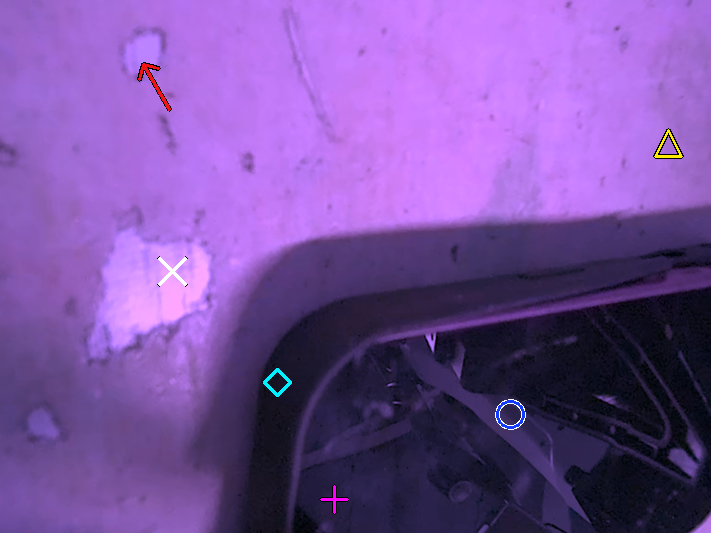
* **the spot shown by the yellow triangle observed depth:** 0.138 meters
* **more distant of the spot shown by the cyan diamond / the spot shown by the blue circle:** The spot shown by the blue circle
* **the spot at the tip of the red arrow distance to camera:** 0.062 meters
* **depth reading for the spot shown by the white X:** 0.071 meters
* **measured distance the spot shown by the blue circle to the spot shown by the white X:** 0.067 meters
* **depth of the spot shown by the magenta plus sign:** 0.090 meters
